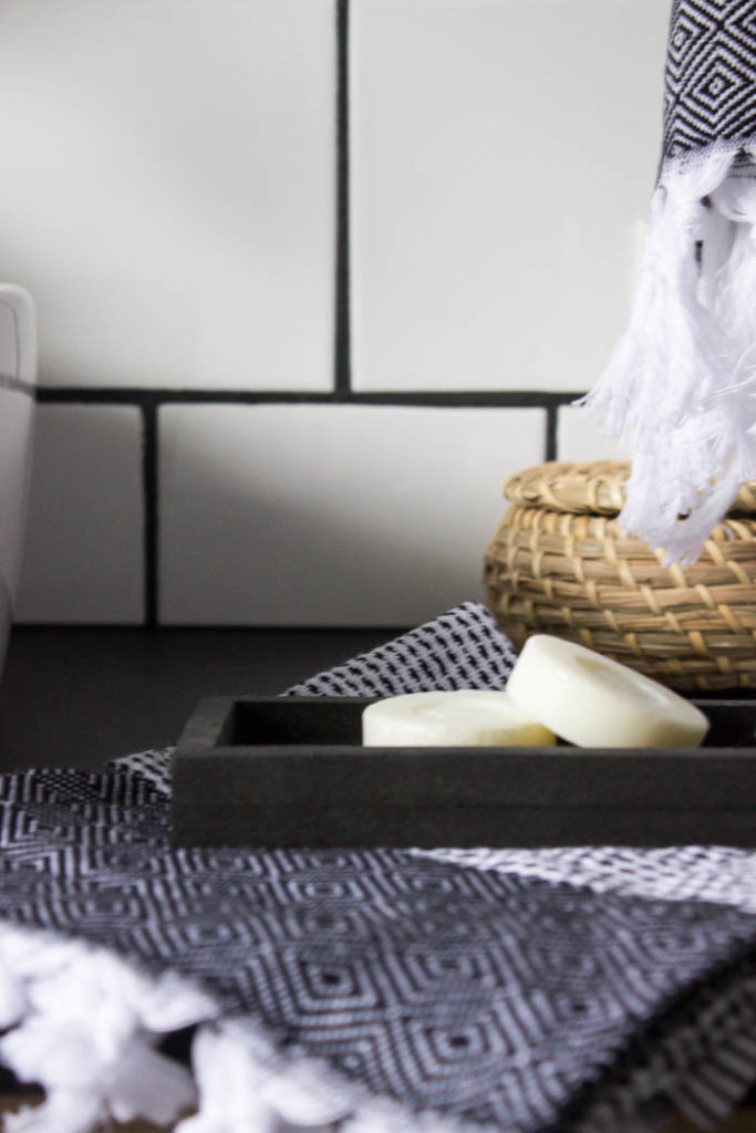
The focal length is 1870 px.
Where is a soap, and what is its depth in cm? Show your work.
Location: (600, 699)
Edges: (514, 667), (704, 736)
Size in the image = sqrt((704 - 514)**2 + (736 - 667)**2) = 202 px
Actual size ~ 5.5 cm
Distance = focal length * actual size / size in the image = 1870 * 5.5 / 202 = 50.9 cm
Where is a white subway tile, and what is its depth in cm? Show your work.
Location: (330, 510)
Edges: (163, 533), (540, 459)
Size in the image = sqrt((540 - 163)**2 + (533 - 459)**2) = 384 px
Actual size ~ 17.0 cm
Distance = focal length * actual size / size in the image = 1870 * 17.0 / 384 = 82.8 cm
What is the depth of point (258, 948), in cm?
44.4
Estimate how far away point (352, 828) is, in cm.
48.5
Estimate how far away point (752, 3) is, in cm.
56.7
